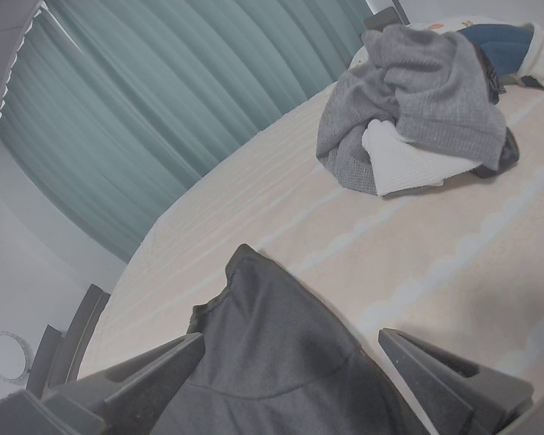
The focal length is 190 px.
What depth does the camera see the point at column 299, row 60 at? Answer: 1051 mm
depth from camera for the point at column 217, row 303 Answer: 220 mm
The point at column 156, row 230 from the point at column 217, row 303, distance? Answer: 1025 mm
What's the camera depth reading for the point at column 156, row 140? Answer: 1322 mm
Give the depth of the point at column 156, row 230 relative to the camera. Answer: 1044 mm
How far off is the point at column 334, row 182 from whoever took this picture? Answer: 254 mm
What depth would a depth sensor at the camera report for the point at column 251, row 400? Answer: 112 mm
